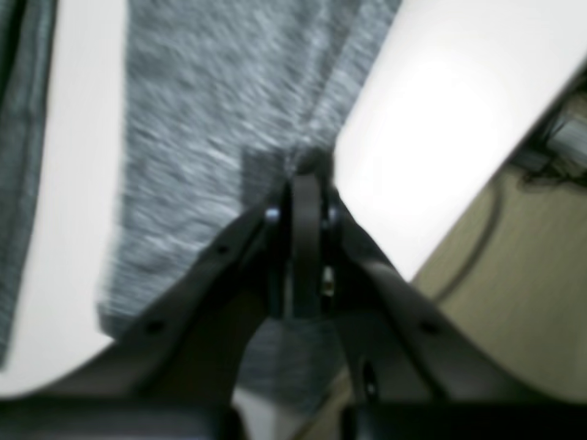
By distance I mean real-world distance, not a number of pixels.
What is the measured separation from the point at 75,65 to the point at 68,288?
0.10 m

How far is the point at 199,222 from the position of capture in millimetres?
133

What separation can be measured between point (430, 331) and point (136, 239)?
12.1 cm

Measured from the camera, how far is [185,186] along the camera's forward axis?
0.425ft

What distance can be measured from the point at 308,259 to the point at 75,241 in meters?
0.12

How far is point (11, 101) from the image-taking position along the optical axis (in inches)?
5.31

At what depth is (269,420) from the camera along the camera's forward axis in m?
0.14

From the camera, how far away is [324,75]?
4.24 inches

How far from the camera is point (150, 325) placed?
63 mm

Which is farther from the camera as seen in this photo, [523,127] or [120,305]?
[120,305]

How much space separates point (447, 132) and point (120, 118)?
0.12m

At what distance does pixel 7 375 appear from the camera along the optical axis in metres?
0.18

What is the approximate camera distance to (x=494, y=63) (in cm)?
10.1

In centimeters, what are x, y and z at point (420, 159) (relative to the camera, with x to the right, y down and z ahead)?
(4.3, -2.0, 11.1)

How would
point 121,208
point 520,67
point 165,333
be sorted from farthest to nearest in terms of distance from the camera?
point 121,208 → point 520,67 → point 165,333

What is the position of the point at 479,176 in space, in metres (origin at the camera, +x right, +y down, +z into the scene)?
(0.061, -0.014, 0.108)

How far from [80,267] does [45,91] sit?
7.4 centimetres

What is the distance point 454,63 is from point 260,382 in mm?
136

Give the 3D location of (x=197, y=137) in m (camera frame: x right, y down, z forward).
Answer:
(-0.035, -0.031, 0.124)

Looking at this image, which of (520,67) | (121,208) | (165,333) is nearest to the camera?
(165,333)

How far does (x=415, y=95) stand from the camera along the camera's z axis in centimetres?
10.7

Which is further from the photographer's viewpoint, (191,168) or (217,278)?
(191,168)

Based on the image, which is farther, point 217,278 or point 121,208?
point 121,208
